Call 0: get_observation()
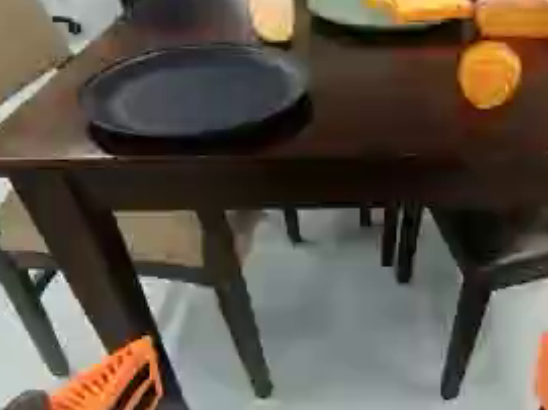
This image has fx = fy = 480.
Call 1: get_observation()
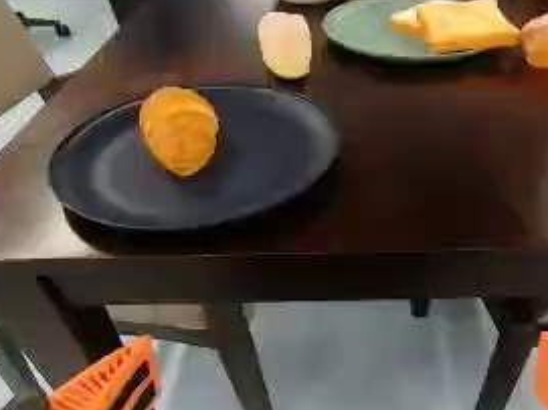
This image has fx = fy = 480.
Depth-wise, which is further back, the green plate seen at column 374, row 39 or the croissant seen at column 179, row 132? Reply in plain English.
In terms of distance to the camera, between the green plate seen at column 374, row 39 and the croissant seen at column 179, row 132 the larger belongs to the green plate.
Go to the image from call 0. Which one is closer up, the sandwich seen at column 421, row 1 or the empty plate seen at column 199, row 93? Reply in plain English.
From the camera's viewpoint, the closer of the sandwich seen at column 421, row 1 and the empty plate seen at column 199, row 93 is the empty plate.
